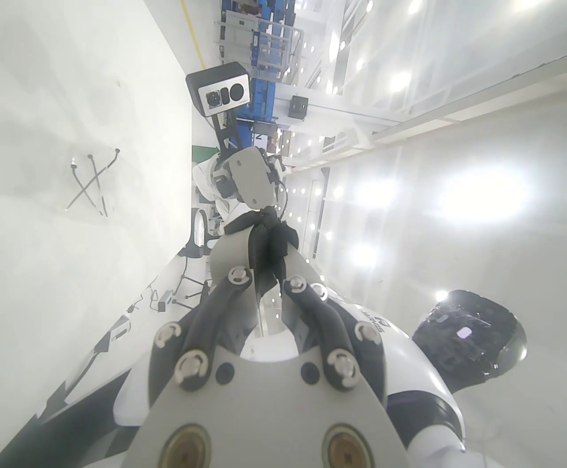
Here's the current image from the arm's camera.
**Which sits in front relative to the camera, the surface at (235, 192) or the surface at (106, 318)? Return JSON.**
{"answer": "surface at (235, 192)"}

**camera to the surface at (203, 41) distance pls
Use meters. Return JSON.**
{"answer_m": 3.013}

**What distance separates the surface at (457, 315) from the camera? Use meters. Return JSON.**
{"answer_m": 0.501}

